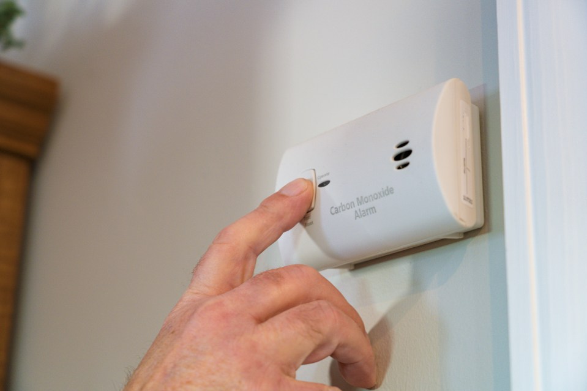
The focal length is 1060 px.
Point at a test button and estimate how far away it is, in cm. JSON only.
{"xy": [313, 178], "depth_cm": 55.5}
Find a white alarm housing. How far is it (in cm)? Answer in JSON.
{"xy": [388, 180], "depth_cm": 50.9}
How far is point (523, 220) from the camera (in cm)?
46.8
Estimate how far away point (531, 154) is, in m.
0.47
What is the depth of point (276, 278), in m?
0.51
